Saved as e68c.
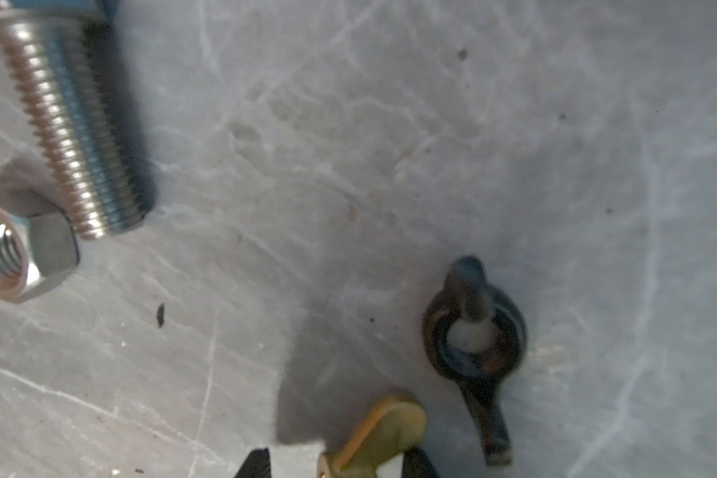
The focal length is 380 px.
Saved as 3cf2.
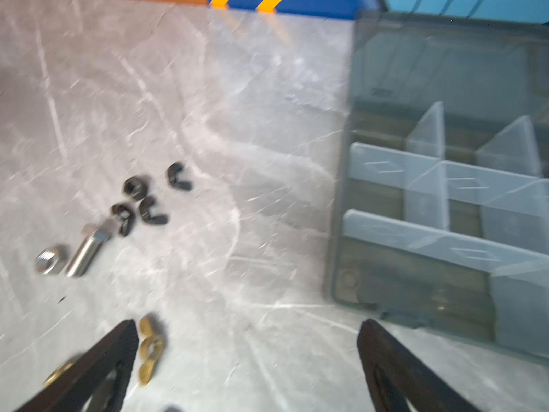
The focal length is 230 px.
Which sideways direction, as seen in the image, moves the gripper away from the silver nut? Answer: right
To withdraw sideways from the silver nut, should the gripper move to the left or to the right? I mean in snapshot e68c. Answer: right
